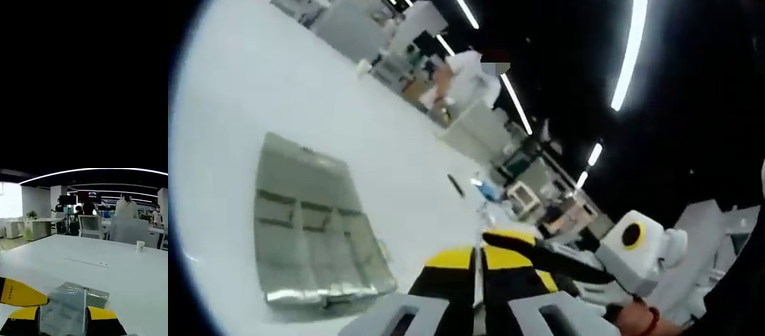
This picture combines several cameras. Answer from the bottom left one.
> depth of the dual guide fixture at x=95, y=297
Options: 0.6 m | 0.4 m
0.4 m
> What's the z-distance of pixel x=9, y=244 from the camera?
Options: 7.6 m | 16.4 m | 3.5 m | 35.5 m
3.5 m
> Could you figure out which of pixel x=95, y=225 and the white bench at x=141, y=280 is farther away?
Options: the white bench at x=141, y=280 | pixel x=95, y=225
pixel x=95, y=225
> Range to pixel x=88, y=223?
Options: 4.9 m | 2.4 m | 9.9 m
2.4 m
